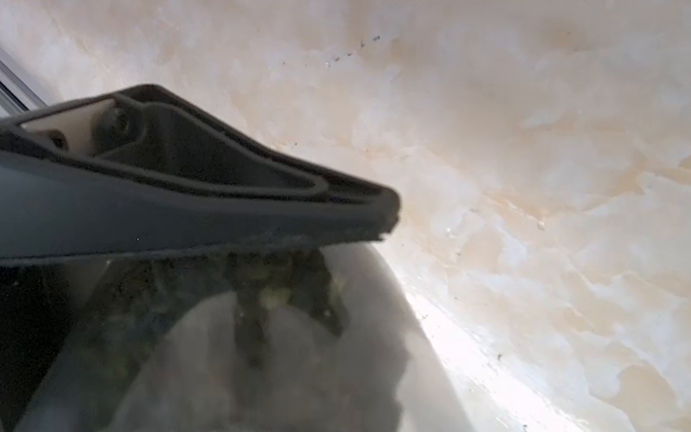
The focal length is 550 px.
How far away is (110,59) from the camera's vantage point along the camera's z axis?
42.5cm

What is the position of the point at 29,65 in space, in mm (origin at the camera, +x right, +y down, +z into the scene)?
(-297, -133, 473)

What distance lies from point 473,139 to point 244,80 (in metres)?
0.156

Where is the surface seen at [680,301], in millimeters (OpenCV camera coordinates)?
(151, 38, 286)

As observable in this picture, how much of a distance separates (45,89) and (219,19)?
20.9 cm

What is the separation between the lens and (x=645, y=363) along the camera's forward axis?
0.295 meters

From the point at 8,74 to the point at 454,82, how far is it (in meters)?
0.427

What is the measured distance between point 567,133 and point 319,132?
13.7 cm

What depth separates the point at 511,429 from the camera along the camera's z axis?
0.325 metres

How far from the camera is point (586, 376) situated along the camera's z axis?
306 mm

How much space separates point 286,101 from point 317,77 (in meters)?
0.026

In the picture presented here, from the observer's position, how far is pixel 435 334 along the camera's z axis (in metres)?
0.336

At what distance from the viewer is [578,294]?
0.995ft

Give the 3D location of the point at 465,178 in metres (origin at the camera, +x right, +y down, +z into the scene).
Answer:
(0.062, -0.019, 0.319)

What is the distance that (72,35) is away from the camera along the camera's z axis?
0.441 meters

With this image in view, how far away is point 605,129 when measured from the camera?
0.953ft

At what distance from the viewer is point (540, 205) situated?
30.6cm
